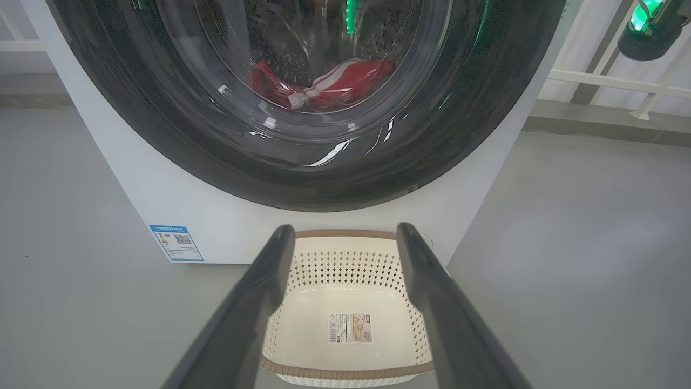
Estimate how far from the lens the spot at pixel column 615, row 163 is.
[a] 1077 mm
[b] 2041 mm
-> [a] 1077 mm
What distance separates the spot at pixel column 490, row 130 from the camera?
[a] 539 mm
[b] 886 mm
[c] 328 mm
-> [c] 328 mm
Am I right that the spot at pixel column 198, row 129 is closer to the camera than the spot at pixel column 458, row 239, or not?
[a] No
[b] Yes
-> [b] Yes
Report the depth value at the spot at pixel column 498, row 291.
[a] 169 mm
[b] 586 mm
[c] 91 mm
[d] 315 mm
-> [b] 586 mm
